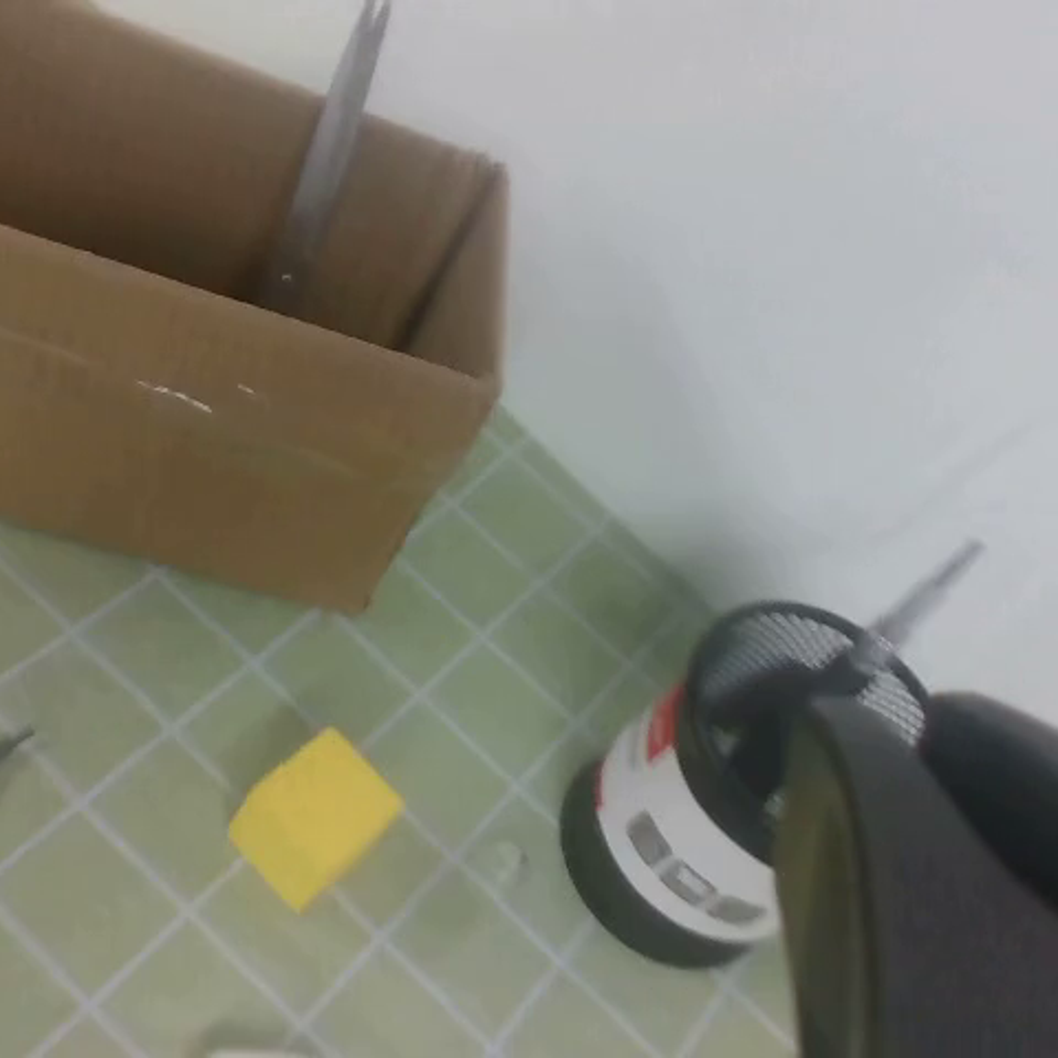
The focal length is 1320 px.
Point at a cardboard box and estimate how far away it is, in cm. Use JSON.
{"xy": [36, 192], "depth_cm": 46.2}
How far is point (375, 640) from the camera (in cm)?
48.9
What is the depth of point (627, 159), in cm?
46.9
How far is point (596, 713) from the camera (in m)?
0.506
